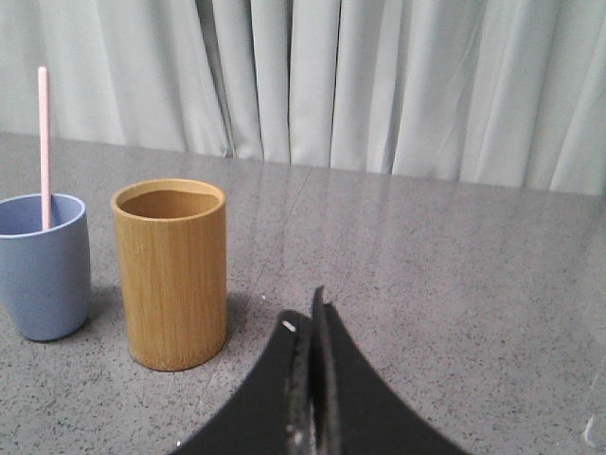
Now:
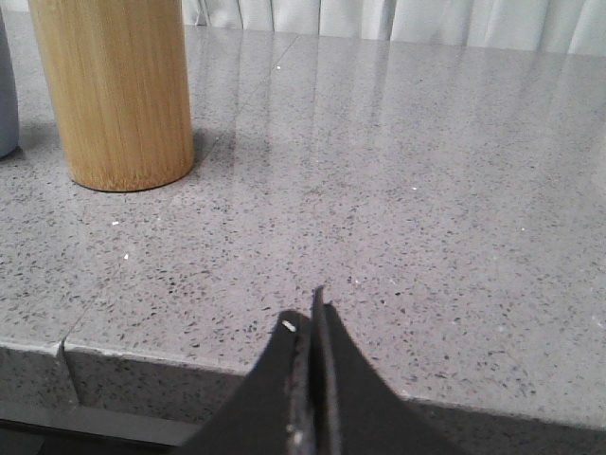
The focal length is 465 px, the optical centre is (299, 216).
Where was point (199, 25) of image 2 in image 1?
[226, 157]
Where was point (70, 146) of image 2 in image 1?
[135, 335]
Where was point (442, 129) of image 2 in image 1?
[431, 292]
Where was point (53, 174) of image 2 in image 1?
[116, 350]
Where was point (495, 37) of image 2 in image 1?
[484, 175]
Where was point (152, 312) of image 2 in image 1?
out of view
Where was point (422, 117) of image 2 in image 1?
[415, 277]
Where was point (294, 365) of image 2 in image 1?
on the gripper
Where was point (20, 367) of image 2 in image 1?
out of view
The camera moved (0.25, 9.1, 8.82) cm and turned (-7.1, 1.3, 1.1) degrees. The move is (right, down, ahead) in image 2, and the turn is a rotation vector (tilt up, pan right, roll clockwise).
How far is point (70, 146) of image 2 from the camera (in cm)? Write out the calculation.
In image 1: (135, 335)
Lens distortion: small
Corrected for the turn = (135, 335) rotated by (7.1, -1.3, -1.1) degrees = (129, 279)
Shift in y = 279 - 146 = 133 px
Pixels from centre = 279 - 216 = 63 px
Depth = (focal length * move down - pixels from centre * move ahead) / shift = (465 * 9.1 - 63 * 8.82) / 133 = (4231.5 - 555.66) / 133 = 3675.84 / 133 = 27.6 cm
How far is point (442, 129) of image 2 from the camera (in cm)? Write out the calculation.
In image 1: (431, 292)
Lens distortion: small
Corrected for the turn = (431, 292) rotated by (7.1, -1.3, -1.1) degrees = (419, 231)
Shift in y = 231 - 129 = 102 px
Pixels from centre = 231 - 216 = 15 px
Depth = (focal length * move down - pixels from centre * move ahead) / shift = (465 * 9.1 - 15 * 8.82) / 102 = (4231.5 - 132.3) / 102 = 4099.2 / 102 = 40.2 cm
